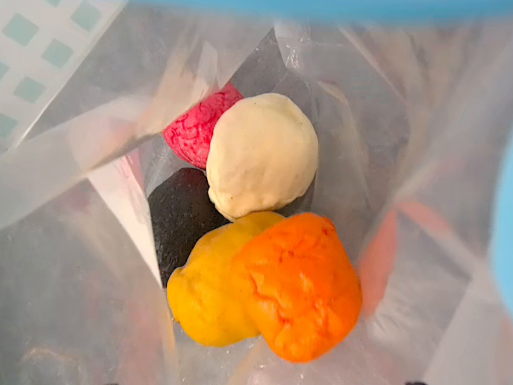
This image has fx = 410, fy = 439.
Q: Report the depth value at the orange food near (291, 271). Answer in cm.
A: The orange food near (291, 271) sits about 16.9 centimeters away.
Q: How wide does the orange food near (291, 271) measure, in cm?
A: I'd put it at 4.8 centimeters.
